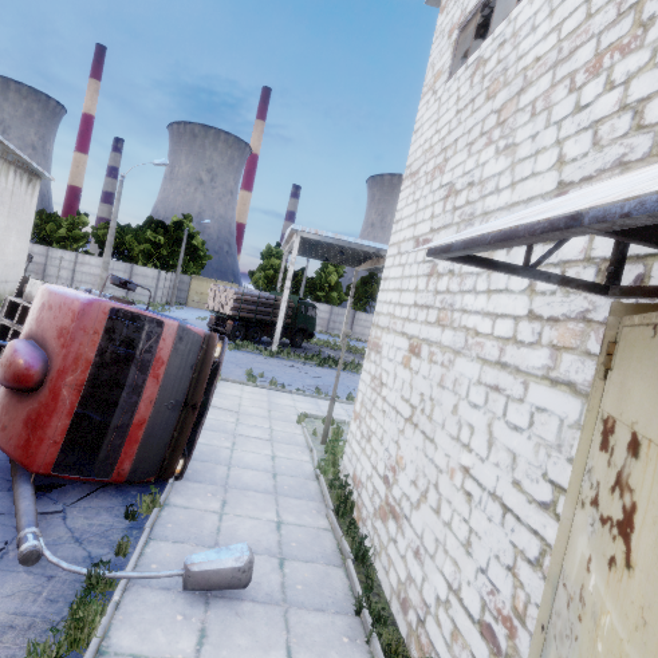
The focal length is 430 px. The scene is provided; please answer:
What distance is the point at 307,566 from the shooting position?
6.60 metres

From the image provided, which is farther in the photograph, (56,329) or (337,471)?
(337,471)

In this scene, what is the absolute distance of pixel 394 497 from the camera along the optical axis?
674cm

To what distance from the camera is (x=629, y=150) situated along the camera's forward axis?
3555 millimetres

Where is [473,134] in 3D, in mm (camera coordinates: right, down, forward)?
(2125, -2903, 6447)

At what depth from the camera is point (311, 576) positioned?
6.37 m

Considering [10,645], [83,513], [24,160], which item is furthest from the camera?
[24,160]

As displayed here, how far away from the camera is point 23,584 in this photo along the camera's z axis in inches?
191

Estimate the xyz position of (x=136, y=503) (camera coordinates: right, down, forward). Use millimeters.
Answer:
(-3253, 2905, 7072)

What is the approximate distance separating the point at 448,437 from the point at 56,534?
5498 millimetres

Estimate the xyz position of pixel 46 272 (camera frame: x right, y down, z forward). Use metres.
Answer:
(-28.41, -5.69, 40.66)

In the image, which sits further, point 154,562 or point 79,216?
point 79,216

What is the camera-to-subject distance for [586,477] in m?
3.33

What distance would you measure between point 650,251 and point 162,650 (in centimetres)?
578

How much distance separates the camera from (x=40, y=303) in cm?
693

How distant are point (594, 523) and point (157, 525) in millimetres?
5994

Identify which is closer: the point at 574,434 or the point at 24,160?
the point at 574,434

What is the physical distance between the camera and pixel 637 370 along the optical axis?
108 inches

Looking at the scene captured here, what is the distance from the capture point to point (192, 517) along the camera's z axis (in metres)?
7.07

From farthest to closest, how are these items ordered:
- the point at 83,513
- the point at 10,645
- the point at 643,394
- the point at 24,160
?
the point at 24,160
the point at 83,513
the point at 10,645
the point at 643,394

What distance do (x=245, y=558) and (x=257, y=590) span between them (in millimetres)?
662

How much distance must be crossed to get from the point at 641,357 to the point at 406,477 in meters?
4.29

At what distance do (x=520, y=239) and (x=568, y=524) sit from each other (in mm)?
2506
